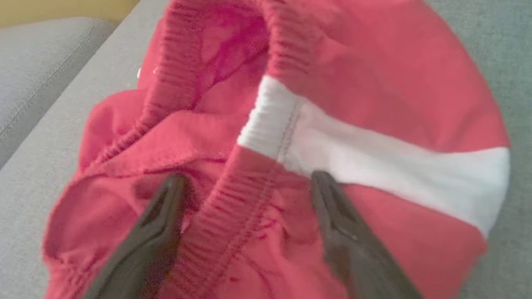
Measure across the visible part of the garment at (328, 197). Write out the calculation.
True size ≈ 14.0 cm
Endpoints: (96, 106), (477, 256)
Size in the image = √((477 − 96)² + (256 − 106)²) = 409 px
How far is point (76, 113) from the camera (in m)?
0.28
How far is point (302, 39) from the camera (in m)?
0.10
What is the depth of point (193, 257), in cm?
9.1
